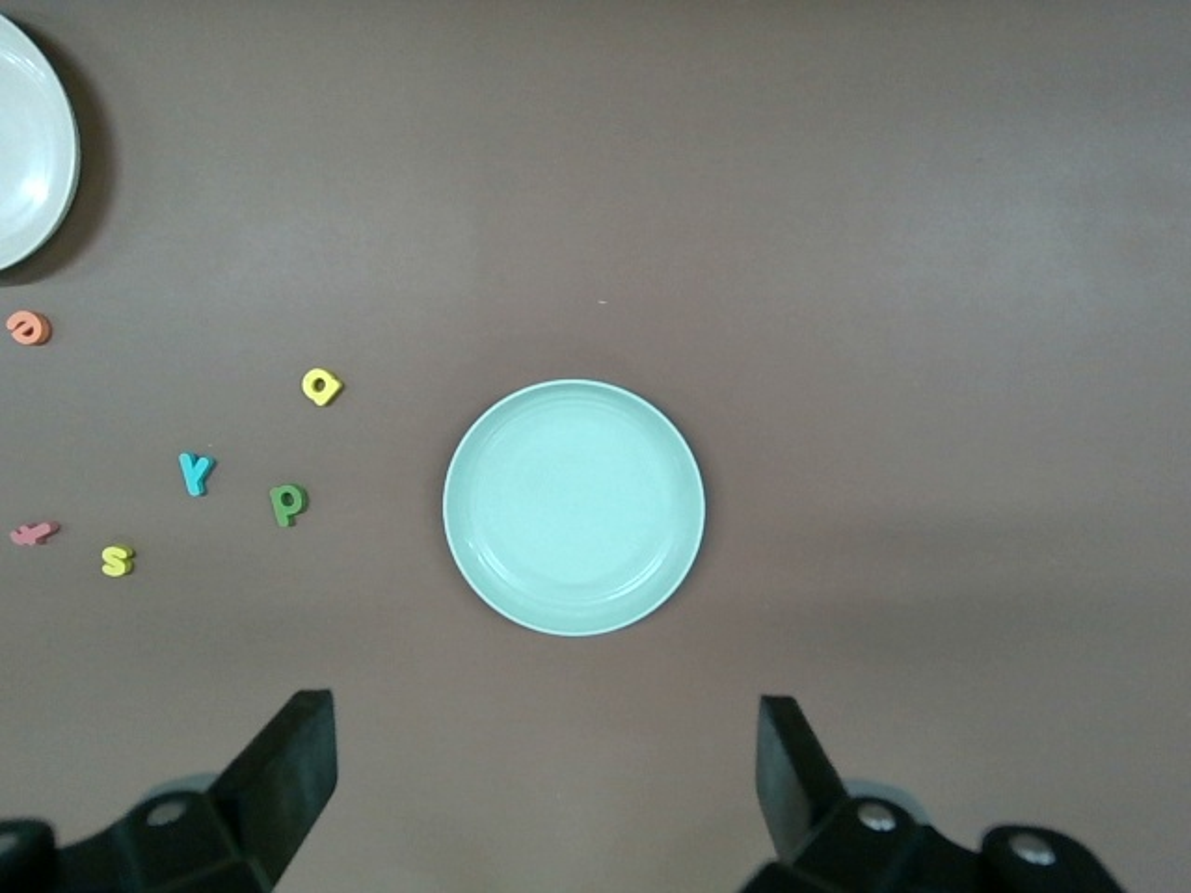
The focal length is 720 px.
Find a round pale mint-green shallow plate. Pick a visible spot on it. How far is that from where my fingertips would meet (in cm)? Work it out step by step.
Where the fingertips would meet: pixel (552, 711), depth ≈ 16.4 cm
Round pale mint-green shallow plate: pixel (572, 497), depth ≈ 56.7 cm
Ahead = object depth - fingertip depth = 56.7 - 16.4 = 40.3 cm
Right of the fingertips ≈ -1.1 cm
Down from the fingertips ≈ -2.2 cm
Distance = sqrt(ahead^2 + right^2 + down^2) = sqrt(40.3^2 + (-1.1)^2 + (-2.2)^2) = 40.4 cm
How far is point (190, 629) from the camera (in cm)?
59.3
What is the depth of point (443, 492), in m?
0.573
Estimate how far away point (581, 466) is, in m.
0.563
